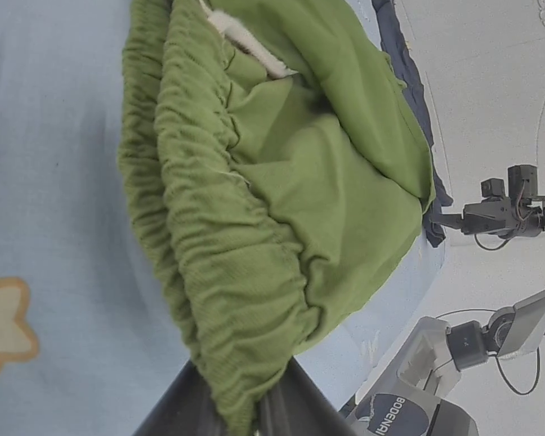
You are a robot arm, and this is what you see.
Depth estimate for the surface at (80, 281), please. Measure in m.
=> Close to 0.088 m.
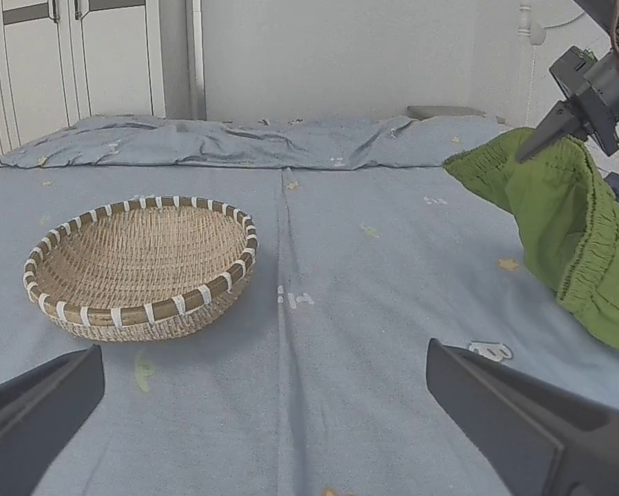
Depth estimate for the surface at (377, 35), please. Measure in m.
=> Close to 1.666 m.
